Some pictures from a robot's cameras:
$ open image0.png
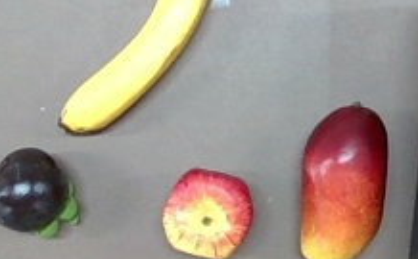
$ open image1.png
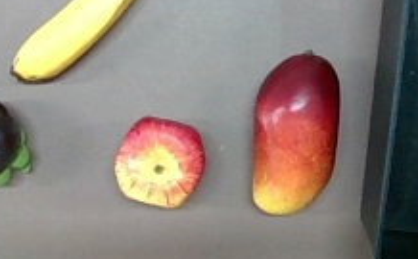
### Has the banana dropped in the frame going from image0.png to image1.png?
No.

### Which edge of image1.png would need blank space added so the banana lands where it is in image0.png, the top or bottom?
Top.

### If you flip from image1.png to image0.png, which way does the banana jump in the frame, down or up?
Down.

